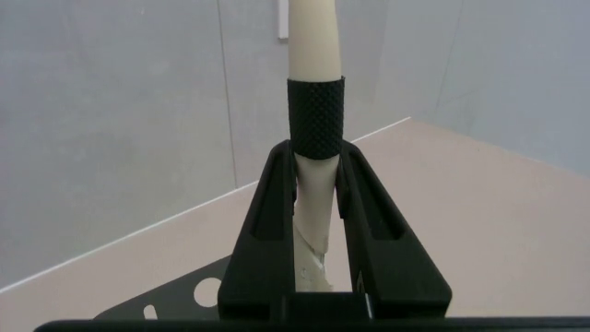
A string stretched from pixel column 103, row 74 to the handle seen at column 313, row 110 would measure 32 cm.
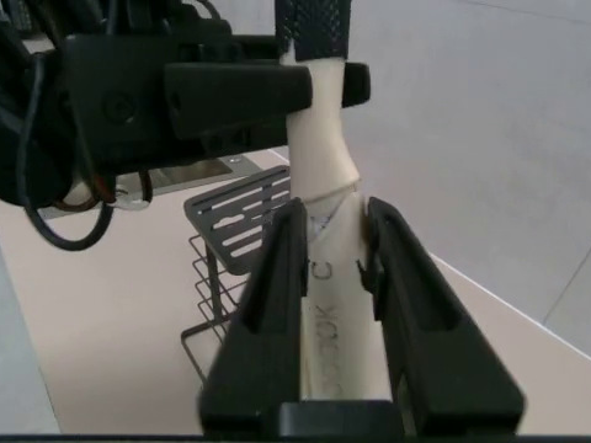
A string stretched from pixel column 156, row 295 to the knife seen at column 323, row 160 would measure 44 cm.
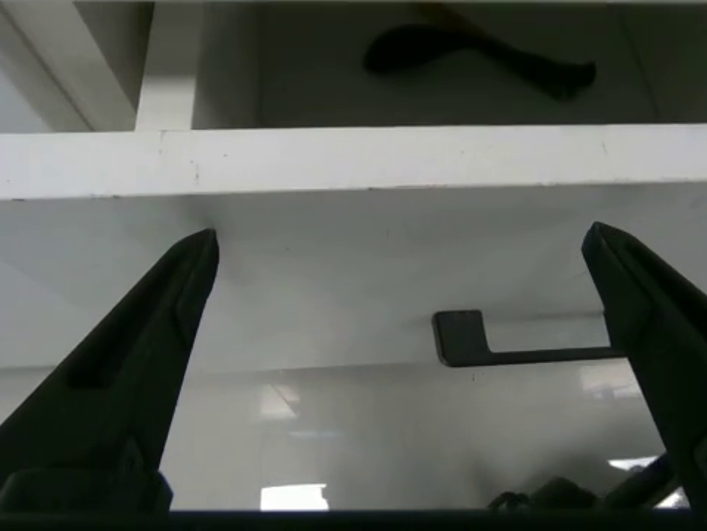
A string stretched from pixel column 697, row 344 to pixel column 239, row 214 would measure 10 cm.
